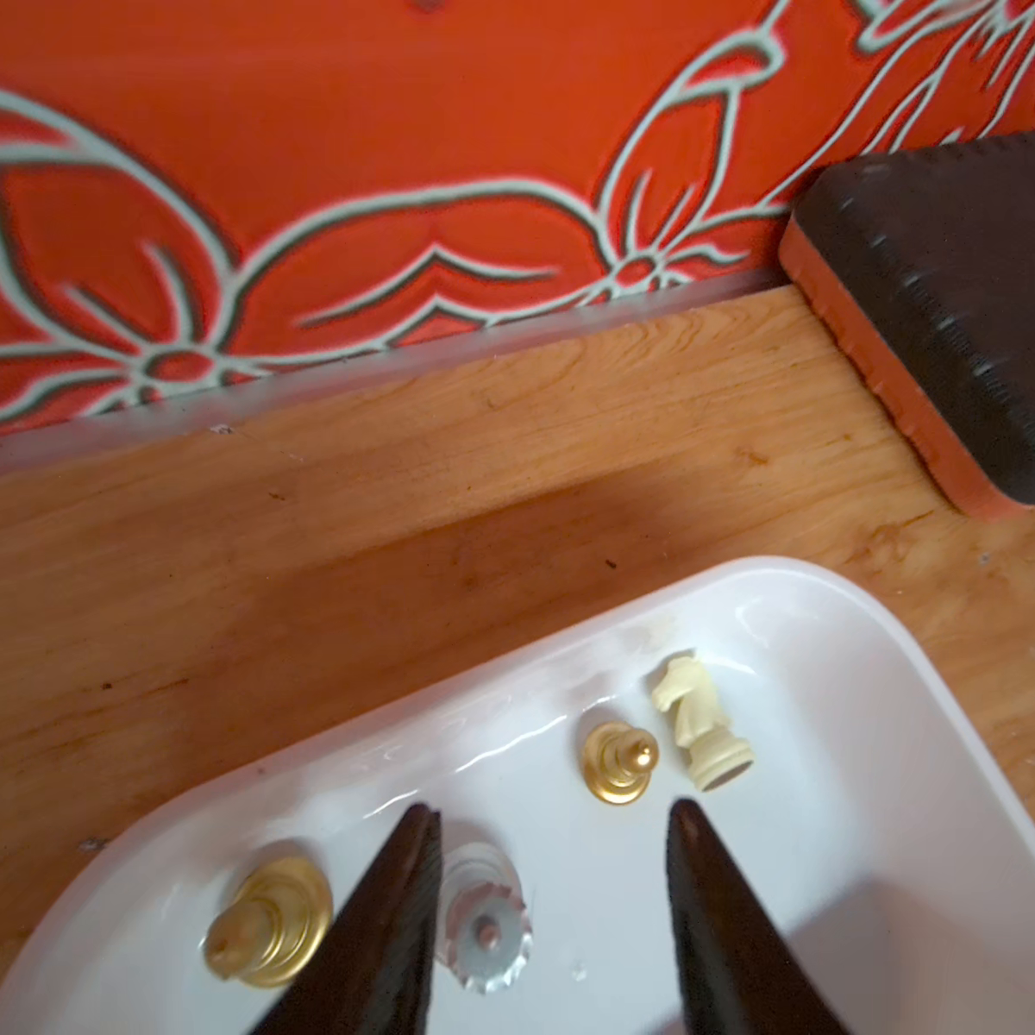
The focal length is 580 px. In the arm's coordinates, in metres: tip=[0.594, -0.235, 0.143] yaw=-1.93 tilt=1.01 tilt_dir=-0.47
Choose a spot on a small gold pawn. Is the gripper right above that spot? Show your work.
Small gold pawn: at (619, 749)
Where the gripper would land: (497, 845)
Offset right in the image ≈ 0.035 m
Offset up in the image ≈ 0.024 m
Image right, in the arm's axes = (cos(yaw), sin(yaw)) = (cos(-1.93), sin(-1.93)) = (-0.352, -0.936)
Image up, in the arm's axes = (-sin(yaw), cos(yaw)) = (0.936, -0.352)
Move = offset right × image right + offset up × image up = 0.035 × (-0.352, -0.936) + 0.024 × (0.936, -0.352) = (0.010, -0.041) m
Goal = tip + move = (0.594, -0.235) + (0.010, -0.041) = (0.604, -0.276) m
Length of the move = √(0.010² + (-0.041)²) = 0.042 m
Lined up (within 0.02 m)? 0.042 ≥ 0.02, so no
